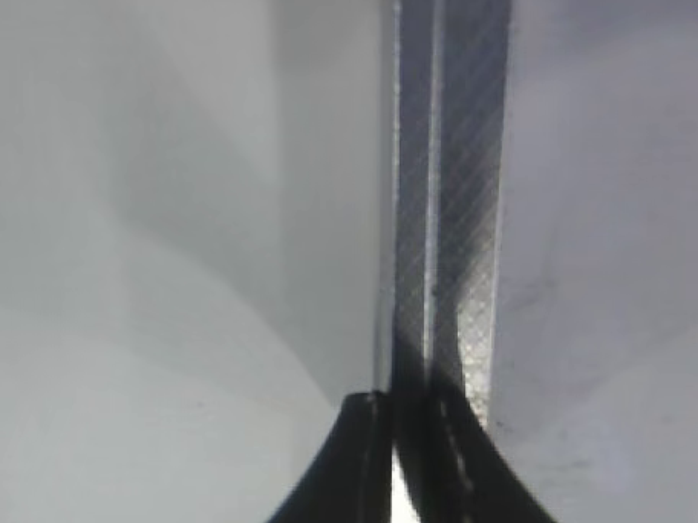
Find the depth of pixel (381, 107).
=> 11 cm.
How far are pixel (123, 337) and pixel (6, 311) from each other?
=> 2 cm.
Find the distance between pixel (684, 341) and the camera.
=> 12 cm.
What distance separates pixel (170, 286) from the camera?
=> 12 cm.
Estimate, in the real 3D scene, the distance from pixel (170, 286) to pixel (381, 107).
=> 4 cm.
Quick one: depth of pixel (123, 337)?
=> 12 cm.
